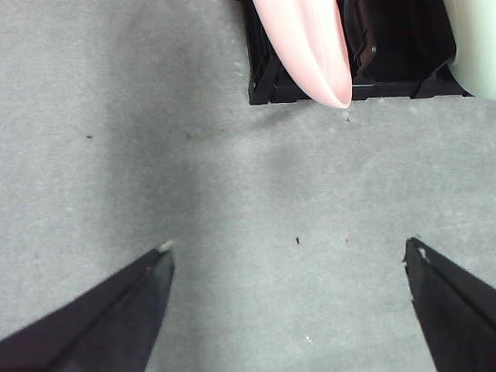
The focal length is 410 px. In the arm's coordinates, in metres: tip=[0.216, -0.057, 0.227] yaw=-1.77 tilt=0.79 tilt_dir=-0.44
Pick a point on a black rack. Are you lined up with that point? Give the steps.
Black rack: at (397, 30)
Spot straight below the gripper: (226, 300)
Error right in the picture ≈ 0.152 m
Error up in the picture ≈ 0.253 m
Picture right, in the arm's axes = (cos(yaw), sin(yaw)) = (cos(-1.77), sin(-1.77)) = (-0.198, -0.980)
Picture up, in the arm's axes = (-sin(yaw), cos(yaw)) = (0.980, -0.198)
Move = error right × picture right + error up × picture up = 0.152 × (-0.198, -0.980) + 0.253 × (0.980, -0.198) = (0.218, -0.199) m
New position = tip + move = (0.216, -0.057) + (0.218, -0.199) = (0.434, -0.256) m
Distance to move = √(0.218² + (-0.199)²) = 0.295 m
Lined up (within 0.02 m)? 0.295 ≥ 0.02, so no
